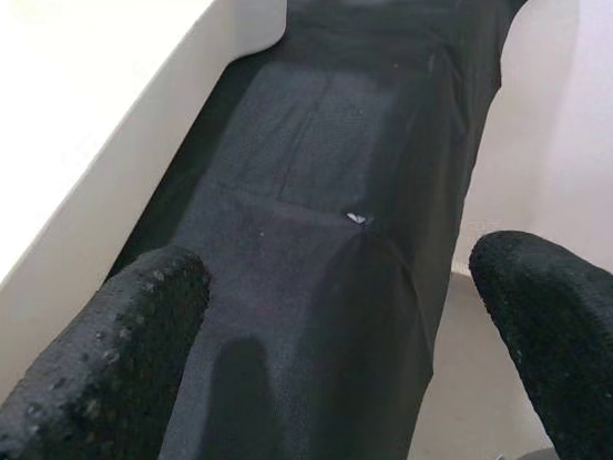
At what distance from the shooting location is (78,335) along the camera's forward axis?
64 millimetres

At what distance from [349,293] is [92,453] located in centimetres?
10.6

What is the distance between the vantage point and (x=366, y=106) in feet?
0.675

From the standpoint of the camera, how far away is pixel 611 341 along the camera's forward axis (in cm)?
6.3

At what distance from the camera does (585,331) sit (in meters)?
0.066

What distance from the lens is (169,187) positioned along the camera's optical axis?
18.0 centimetres

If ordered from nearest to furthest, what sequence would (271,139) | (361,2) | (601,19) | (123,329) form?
(123,329) < (271,139) < (361,2) < (601,19)

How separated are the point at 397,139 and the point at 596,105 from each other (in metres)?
0.462

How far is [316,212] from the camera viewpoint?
0.172 metres

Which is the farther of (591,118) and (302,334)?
(591,118)

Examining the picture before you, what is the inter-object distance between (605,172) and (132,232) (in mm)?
618

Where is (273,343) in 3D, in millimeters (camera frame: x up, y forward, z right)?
(-35, 143, -10)

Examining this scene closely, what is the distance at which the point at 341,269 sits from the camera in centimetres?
15.8

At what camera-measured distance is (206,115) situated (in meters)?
0.204

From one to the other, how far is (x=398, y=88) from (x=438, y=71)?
30 mm

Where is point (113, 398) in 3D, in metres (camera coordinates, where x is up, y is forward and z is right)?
(-0.023, 0.062, -0.026)

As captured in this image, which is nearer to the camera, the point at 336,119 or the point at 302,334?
the point at 302,334

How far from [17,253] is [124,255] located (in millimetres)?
47

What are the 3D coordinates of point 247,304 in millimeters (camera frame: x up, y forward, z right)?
(-25, 151, -19)

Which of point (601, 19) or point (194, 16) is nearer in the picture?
point (194, 16)

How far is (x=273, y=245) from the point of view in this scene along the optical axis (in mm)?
166

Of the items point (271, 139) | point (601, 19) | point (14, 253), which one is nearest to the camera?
point (14, 253)

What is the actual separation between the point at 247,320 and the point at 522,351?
8.7 cm
